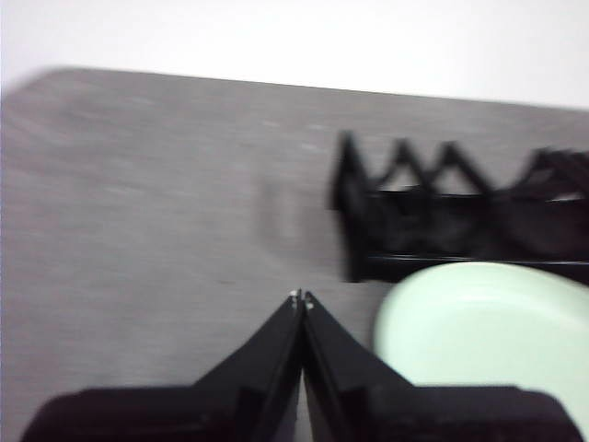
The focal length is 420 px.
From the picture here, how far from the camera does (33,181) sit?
387mm

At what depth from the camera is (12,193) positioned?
367 mm

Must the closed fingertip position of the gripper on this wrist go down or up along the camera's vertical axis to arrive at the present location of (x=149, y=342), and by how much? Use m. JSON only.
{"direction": "down", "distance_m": 0.047}

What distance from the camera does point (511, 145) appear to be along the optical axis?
1.971 ft

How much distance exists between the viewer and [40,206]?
1.169 ft

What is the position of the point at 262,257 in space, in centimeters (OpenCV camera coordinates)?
(-3.1, 2.9, 33.5)

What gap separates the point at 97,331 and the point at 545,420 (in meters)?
0.26

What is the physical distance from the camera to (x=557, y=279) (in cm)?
32.1

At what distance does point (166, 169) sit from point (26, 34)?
447 mm

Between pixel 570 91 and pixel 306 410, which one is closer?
pixel 306 410

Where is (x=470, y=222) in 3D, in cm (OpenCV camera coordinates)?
(13.7, 0.1, 34.0)

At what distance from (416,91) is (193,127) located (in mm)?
447

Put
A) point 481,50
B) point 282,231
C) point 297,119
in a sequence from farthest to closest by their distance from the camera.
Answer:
point 481,50
point 297,119
point 282,231

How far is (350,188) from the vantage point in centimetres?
34.5

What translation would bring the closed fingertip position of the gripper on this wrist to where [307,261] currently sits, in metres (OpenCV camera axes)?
(0.005, 0.005, 0.206)

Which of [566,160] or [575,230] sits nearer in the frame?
[575,230]

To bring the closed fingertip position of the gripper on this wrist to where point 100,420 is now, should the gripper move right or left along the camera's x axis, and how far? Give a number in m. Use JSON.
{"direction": "left", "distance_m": 0.025}

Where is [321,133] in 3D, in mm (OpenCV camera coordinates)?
(27, -121, 570)

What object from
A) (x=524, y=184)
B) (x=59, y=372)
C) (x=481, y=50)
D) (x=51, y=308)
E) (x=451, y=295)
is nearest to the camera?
(x=59, y=372)

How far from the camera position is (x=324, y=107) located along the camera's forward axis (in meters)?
0.66

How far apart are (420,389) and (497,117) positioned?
0.73m

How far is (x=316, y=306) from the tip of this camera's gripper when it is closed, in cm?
1.5

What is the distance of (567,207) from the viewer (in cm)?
38.2

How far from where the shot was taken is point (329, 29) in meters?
0.71

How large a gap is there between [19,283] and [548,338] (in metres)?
0.37
